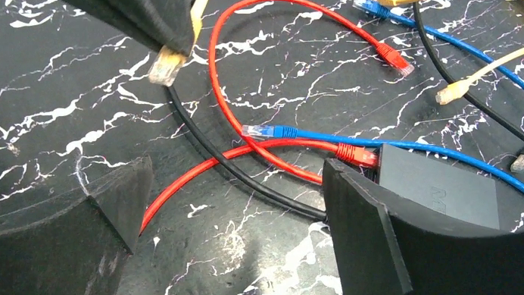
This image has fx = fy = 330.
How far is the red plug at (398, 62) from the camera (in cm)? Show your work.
Real size ~ 4.3 cm
Endpoints: (379, 44), (409, 73)
Size in pixels = sqrt((409 - 379)**2 + (73 - 44)**2) = 42 px
Depth = focal length * real size / size in pixels = 330 * 4.3 / 42 = 33.8 cm
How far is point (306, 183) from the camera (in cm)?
26.8
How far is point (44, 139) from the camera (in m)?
0.251
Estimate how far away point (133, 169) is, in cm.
12.6
